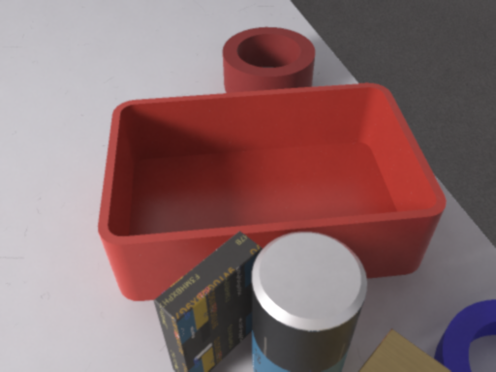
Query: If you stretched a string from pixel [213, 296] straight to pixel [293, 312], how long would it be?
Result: 60 mm.
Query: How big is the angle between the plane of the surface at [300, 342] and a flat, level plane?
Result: 90 deg.
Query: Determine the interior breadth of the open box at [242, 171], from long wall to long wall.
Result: 158 mm.
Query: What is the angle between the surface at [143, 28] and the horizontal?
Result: 0 deg.
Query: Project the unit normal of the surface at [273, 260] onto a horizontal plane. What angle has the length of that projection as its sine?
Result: 0 deg.
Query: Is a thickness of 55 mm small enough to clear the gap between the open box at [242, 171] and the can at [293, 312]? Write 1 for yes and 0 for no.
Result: 0
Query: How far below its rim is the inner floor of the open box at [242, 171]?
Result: 71 mm.
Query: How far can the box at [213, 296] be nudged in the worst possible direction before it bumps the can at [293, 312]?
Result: 9 mm.
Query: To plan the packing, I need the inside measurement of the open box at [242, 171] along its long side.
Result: 250 mm.
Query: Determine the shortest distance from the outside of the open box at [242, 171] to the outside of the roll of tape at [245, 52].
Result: 66 mm.
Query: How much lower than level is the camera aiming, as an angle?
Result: 47 deg.
